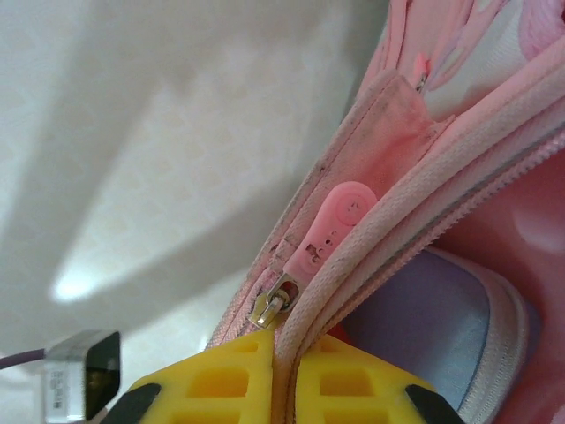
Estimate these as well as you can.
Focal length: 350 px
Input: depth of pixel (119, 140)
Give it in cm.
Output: 46.6 centimeters
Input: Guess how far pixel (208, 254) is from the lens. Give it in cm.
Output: 56.1 centimeters
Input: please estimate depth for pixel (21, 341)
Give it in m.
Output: 0.502 meters
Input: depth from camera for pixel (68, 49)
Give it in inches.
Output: 16.4 inches
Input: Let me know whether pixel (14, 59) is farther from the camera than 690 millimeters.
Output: No
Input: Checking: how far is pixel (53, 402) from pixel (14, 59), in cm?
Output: 40.1 centimeters
